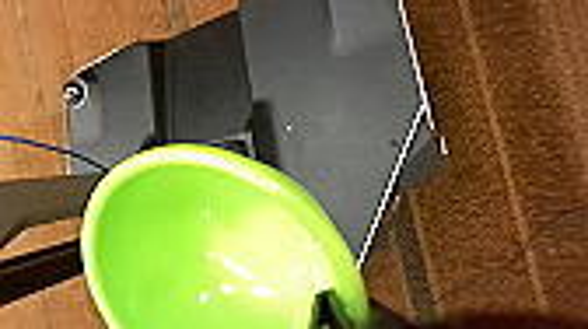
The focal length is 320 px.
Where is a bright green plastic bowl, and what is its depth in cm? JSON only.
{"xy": [211, 246], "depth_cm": 16.1}
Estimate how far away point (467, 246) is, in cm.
64.6
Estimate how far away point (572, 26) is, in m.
0.58
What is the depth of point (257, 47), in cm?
47.8
